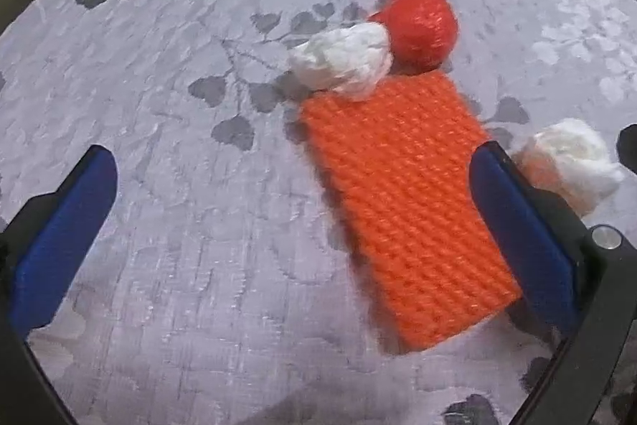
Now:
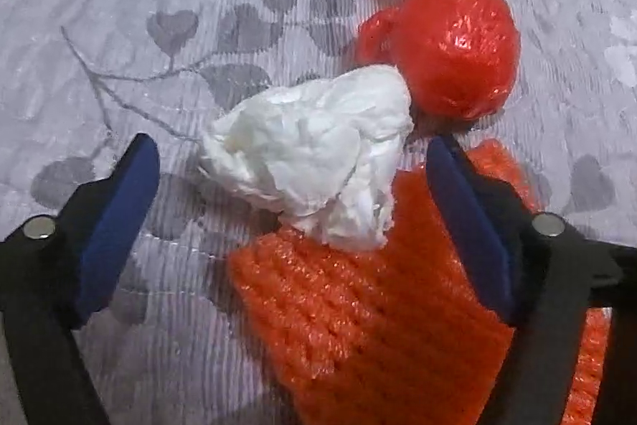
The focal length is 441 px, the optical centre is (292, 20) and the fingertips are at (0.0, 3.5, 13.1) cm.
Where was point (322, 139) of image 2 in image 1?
[346, 39]
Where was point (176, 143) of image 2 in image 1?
[270, 71]
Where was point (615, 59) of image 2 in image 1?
[541, 49]
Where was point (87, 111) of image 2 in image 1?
[219, 56]
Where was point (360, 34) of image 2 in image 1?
[368, 21]
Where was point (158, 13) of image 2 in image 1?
[256, 14]
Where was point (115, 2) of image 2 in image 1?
[229, 8]
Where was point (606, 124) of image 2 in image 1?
[527, 82]
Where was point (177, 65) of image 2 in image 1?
[269, 38]
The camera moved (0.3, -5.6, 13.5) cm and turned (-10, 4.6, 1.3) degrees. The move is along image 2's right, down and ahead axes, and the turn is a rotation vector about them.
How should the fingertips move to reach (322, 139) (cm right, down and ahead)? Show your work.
In image 1: (346, 39)
Lens distortion: small
Corrected for the turn = (346, 39) rotated by (10, -4.6, -1.3) degrees = (310, -39)
Parallax in y = -39 - 139 = -178 px
Pixels from centre = -39 - 20 = -59 px
Depth = (focal length * move down - pixels from centre * move ahead) / parallax = (441 * (-5.6) - (-59) * 13.5) / (-178) = (-2469.6 - (-796.5)) / (-178) = -1673.1 / (-178) = 9.4 cm
Right of the camera = (x - centre x) * depth / focal length = (322 - 292) * 9.4 / 441 = 0.6 cm
Down from the camera = (y - centre y) * depth / focal length = (139 - 20) * 9.4 / 441 = 2.5 cm
Offset = (right, down, depth) - fingertips = (0.6, 2.5, 9.4) - (0.0, 3.5, 13.1) = (0.6, -1.0, -3.7) cm
Would the fingertips close on that exact spot? no
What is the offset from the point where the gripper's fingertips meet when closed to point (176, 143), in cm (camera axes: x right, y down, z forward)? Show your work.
In image 1: (270, 71)
Lens distortion: small
Corrected for the turn = (270, 71) rotated by (10, -4.6, -1.3) degrees = (235, -5)
Parallax in y = -5 - 143 = -148 px
Pixels from centre = -5 - 20 = -25 px
Depth = (focal length * move down - pixels from centre * move ahead) / parallax = (441 * (-5.6) - (-25) * 13.5) / (-148) = (-2469.6 - (-337.5)) / (-148) = -2132.1 / (-148) = 14.4 cm
Right of the camera ~ -4.0 cm
Down from the camera ~ 4.2 cm
Offset = (right, down, depth) - fingertips = (-4.0, 4.2, 14.4) - (0.0, 3.5, 13.1) = (-4.0, 0.7, 1.3) cm
Would the fingertips close on that exact spot? maybe
